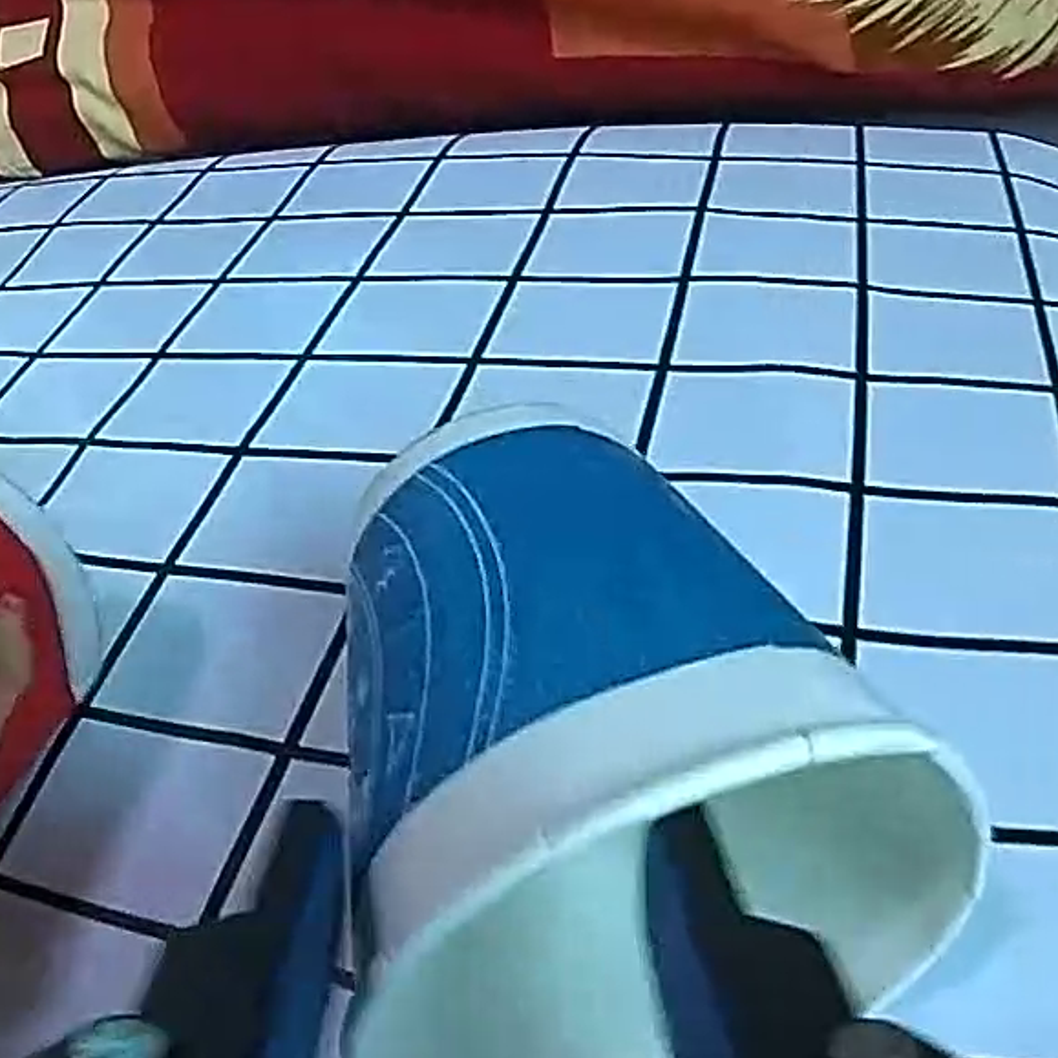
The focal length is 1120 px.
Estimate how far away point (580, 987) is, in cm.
13.4
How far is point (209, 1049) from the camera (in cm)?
7.9
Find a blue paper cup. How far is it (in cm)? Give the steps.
Position in the image: (569, 667)
Opposite edges: (350, 773), (968, 775)
Apparent size = sqrt((968 - 350)^2 + (775 - 773)^2) = 618 px
Physical size ≈ 6.5 cm
Depth = focal length * physical size / apparent size = 1120 * 6.5 / 618 = 11.8 cm
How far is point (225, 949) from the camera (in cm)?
9.1
